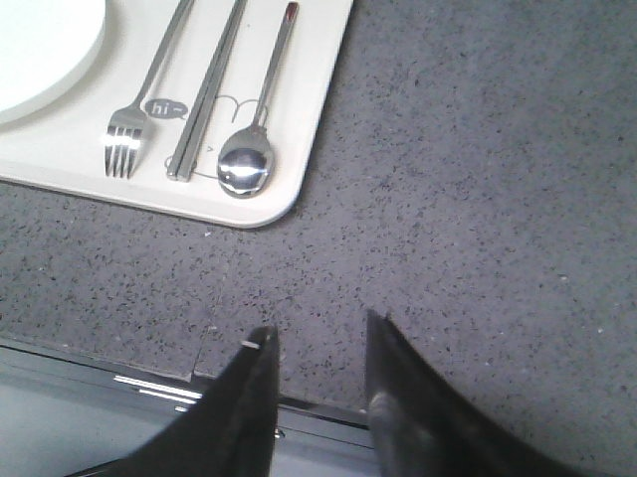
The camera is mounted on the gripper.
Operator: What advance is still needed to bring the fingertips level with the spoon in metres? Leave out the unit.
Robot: 0.230
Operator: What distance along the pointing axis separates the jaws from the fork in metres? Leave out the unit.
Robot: 0.239
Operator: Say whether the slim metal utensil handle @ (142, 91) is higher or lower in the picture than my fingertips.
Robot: higher
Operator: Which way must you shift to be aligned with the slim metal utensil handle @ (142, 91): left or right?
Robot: left
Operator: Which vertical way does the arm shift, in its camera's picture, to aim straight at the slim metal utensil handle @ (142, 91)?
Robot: up
